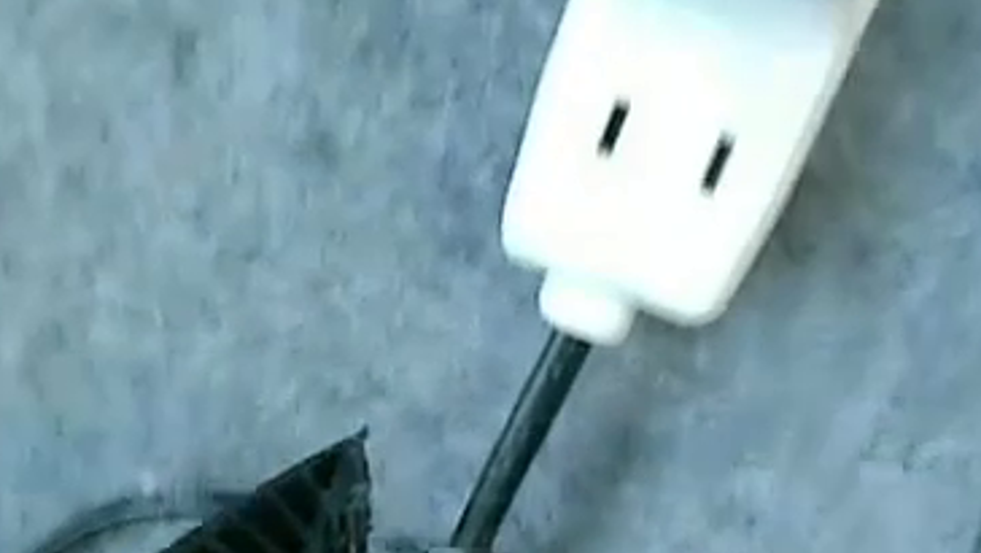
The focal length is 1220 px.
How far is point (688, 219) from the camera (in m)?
0.132
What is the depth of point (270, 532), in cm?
11.9
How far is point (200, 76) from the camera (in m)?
0.157
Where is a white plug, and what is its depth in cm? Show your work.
Position in the image: (718, 6)
Endpoints: (558, 32), (818, 128)
Size in pixels = √((818 - 558)² + (128 - 32)²) = 277 px
Physical size ≈ 2.9 cm
Depth = focal length · physical size / size in pixels = 1220 · 2.9 / 277 = 12.8 cm
